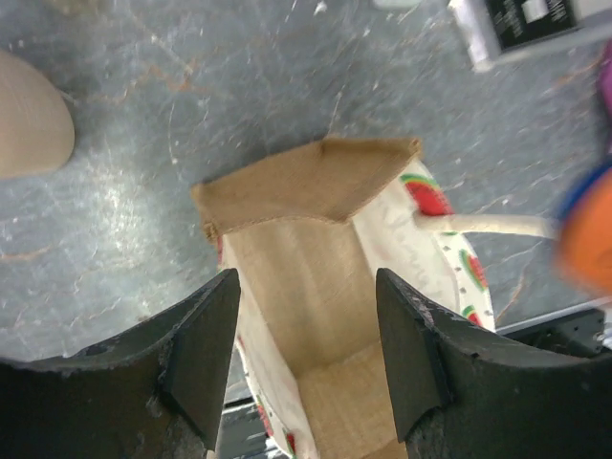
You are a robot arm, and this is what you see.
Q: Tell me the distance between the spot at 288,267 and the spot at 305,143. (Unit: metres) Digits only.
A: 0.114
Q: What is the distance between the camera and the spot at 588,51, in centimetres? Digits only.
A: 39.9
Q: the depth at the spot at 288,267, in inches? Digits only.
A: 13.7
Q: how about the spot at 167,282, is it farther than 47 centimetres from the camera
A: No
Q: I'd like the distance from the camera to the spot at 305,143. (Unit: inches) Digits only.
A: 13.1
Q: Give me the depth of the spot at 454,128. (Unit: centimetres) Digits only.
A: 37.3
